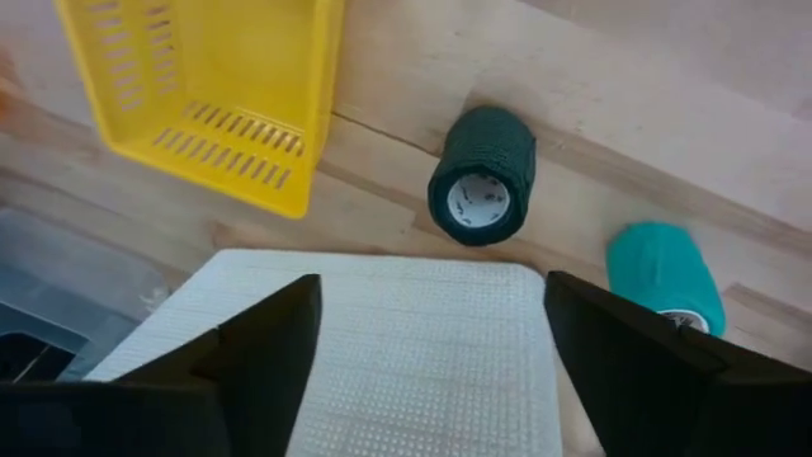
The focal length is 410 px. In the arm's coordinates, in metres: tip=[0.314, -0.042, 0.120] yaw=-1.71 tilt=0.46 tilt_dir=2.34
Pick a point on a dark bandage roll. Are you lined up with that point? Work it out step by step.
Dark bandage roll: pixel (481, 191)
Where the gripper would land: (489, 142)
Gap right in the image ~ 0.000 m
Gap up in the image ~ -0.026 m
Image right, in the arm's axes = (cos(yaw), sin(yaw)) = (cos(-1.71), sin(-1.71)) = (-0.139, -0.990)
Image up, in the arm's axes = (-sin(yaw), cos(yaw)) = (0.990, -0.139)
Move = gap right * image right + gap up * image up = 0.000 * (-0.139, -0.990) + (-0.026) * (0.990, -0.139) = (-0.026, 0.004) m
New position = tip + move = (0.314, -0.042) + (-0.026, 0.004) = (0.288, -0.038) m
Length of the move = sqrt((-0.026)**2 + 0.004**2) = 0.026 m
Lined up (within 0.02 m)? 0.026 >= 0.02, so no
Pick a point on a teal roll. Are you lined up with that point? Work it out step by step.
Teal roll: pixel (662, 274)
Where the gripper would land: (489, 142)
Gap right in the image ~ 0.093 m
Gap up in the image ~ -0.065 m
Image right, in the arm's axes = (cos(yaw), sin(yaw)) = (cos(-1.71), sin(-1.71)) = (-0.139, -0.990)
Image up, in the arm's axes = (-sin(yaw), cos(yaw)) = (0.990, -0.139)
Move = gap right * image right + gap up * image up = 0.093 * (-0.139, -0.990) + (-0.065) * (0.990, -0.139) = (-0.077, -0.083) m
New position = tip + move = (0.314, -0.042) + (-0.077, -0.083) = (0.237, -0.125) m
Length of the move = sqrt((-0.077)**2 + (-0.083)**2) = 0.113 m
Lined up (within 0.02 m)? 0.113 >= 0.02, so no
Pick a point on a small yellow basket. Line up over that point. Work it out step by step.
Small yellow basket: pixel (202, 88)
Where the gripper would land: (489, 142)
Gap right in the image ~ -0.170 m
Gap up in the image ~ -0.012 m (as if seen from straight overhead; perspective puts the point's pixel above the landing spot)
Image right, in the arm's axes = (cos(yaw), sin(yaw)) = (cos(-1.71), sin(-1.71)) = (-0.139, -0.990)
Image up, in the arm's axes = (-sin(yaw), cos(yaw)) = (0.990, -0.139)
Move = gap right * image right + gap up * image up = -0.170 * (-0.139, -0.990) + (-0.012) * (0.990, -0.139) = (0.012, 0.170) m
New position = tip + move = (0.314, -0.042) + (0.012, 0.170) = (0.326, 0.128) m
Length of the move = sqrt(0.012**2 + 0.170**2) = 0.170 m
Lined up already (within 0.02 m)? 0.170 >= 0.02, so no
